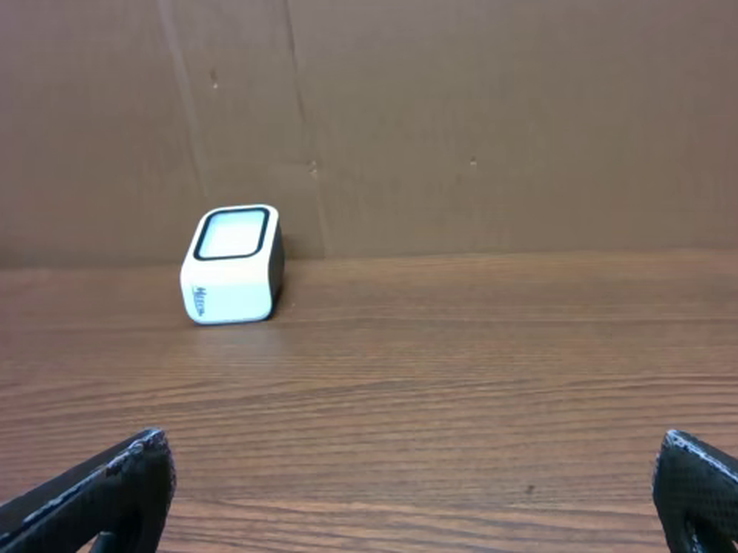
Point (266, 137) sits 60 centimetres from the camera.
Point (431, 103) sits 55 centimetres from the camera.
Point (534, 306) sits 49 centimetres from the camera.
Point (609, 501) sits 28 centimetres from the camera.
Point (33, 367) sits 49 centimetres from the camera.
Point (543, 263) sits 58 centimetres from the camera.
